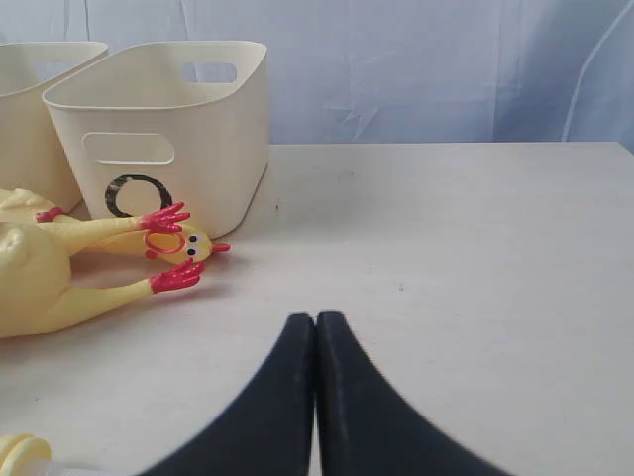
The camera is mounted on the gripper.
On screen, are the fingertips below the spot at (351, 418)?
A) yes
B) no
B

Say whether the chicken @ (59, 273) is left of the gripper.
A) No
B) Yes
B

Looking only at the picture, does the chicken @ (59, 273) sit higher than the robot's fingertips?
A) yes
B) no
A

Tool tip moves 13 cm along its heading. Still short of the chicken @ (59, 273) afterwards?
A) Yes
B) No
A

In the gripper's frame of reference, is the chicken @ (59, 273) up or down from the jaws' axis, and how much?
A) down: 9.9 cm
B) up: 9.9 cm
A

